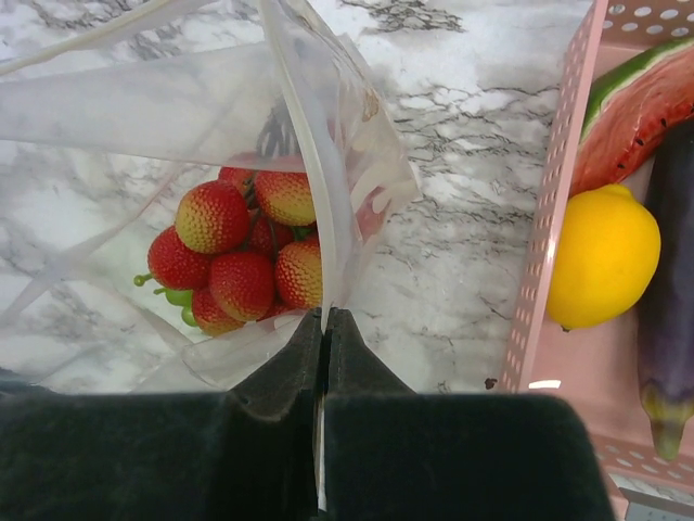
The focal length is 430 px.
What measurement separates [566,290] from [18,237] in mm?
435

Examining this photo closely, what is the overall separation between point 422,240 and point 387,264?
0.102 feet

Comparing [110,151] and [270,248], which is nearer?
[270,248]

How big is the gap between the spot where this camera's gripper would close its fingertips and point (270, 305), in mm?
97

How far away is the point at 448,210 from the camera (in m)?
0.310

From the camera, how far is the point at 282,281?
22.8cm

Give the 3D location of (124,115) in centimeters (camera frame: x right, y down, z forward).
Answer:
(-18.5, -12.1, 34.4)

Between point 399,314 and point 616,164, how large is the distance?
176 mm

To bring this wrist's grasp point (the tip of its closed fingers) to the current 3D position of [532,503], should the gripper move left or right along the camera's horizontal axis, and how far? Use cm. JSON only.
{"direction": "right", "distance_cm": 1.8}

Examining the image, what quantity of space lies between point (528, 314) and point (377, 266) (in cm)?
11.5

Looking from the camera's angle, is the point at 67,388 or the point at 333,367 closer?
the point at 333,367

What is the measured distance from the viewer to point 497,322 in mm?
306

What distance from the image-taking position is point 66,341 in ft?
1.185

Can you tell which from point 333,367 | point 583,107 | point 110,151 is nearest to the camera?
point 333,367

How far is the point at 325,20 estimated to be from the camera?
32.2 centimetres

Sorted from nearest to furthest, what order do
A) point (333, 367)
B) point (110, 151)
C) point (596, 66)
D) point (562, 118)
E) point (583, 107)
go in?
point (333, 367)
point (583, 107)
point (562, 118)
point (596, 66)
point (110, 151)

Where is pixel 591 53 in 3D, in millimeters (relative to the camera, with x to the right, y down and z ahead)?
(125, -108, 217)

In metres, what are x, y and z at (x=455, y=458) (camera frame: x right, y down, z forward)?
(0.007, 0.014, 0.030)

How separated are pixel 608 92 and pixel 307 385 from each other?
0.267m

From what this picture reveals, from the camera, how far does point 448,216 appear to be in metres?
0.310

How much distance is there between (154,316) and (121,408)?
0.348 metres

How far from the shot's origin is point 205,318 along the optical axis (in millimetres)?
242

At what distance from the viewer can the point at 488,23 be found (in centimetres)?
30.4

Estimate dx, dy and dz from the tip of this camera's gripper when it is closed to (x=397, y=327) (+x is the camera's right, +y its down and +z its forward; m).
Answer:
(0.041, 0.028, 0.168)

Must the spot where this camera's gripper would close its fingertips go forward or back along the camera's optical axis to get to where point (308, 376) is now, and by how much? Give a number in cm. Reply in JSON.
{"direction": "back", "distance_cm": 6.2}

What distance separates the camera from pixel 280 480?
55mm

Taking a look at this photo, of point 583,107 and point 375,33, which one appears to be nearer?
point 583,107
